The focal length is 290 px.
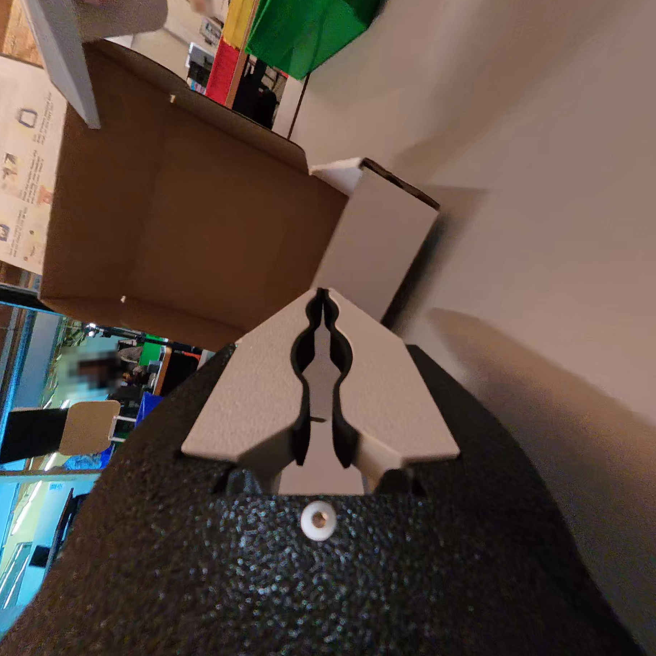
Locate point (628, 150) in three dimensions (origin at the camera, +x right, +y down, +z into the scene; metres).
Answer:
(0.111, -0.066, 0.109)

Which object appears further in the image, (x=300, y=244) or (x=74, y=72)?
(x=300, y=244)

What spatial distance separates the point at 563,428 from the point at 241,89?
2.044 meters

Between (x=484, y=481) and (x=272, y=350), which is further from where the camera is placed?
(x=272, y=350)

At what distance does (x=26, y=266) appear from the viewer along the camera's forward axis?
0.442m

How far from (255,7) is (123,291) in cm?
198.1

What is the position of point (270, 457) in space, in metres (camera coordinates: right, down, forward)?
(-0.014, 0.030, 0.068)

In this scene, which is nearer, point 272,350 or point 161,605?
point 161,605

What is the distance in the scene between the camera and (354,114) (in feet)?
1.012

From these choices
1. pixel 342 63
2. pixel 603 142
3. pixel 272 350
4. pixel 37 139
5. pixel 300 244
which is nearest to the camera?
pixel 272 350

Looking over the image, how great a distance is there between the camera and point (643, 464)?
0.089 meters

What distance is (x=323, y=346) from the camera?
0.168 metres

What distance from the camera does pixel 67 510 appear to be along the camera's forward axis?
3816 millimetres

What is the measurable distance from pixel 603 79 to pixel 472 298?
0.330 ft

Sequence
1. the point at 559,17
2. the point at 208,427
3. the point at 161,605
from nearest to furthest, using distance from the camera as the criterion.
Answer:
the point at 161,605 → the point at 208,427 → the point at 559,17

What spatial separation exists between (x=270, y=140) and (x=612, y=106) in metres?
0.174

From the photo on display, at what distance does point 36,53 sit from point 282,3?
6852 mm

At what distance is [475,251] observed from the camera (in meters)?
0.151

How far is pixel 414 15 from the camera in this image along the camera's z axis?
25.3cm

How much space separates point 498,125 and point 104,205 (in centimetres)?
23.9

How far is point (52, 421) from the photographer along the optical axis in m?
1.530

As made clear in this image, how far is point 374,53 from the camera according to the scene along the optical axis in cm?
30.0

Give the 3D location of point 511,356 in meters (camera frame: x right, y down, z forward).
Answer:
(0.078, 0.012, 0.126)
